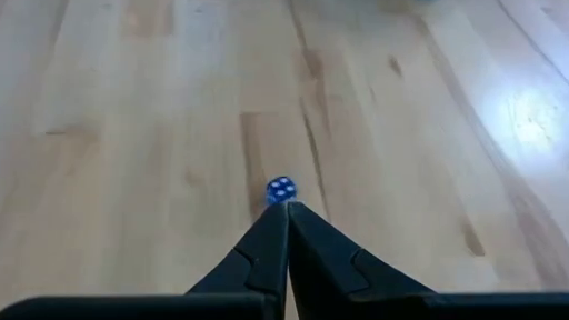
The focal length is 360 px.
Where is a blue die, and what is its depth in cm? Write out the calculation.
Location: (281, 190)
Edges: (265, 192), (296, 187)
Size in pixels = sqrt((296 - 265)^2 + (192 - 187)^2) = 31 px
Real size ≈ 1.8 cm
Depth = focal length * real size / size in pixels = 360 * 1.8 / 31 = 20.9 cm
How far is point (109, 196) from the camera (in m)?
0.204
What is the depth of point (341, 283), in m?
0.063
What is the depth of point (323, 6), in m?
0.323
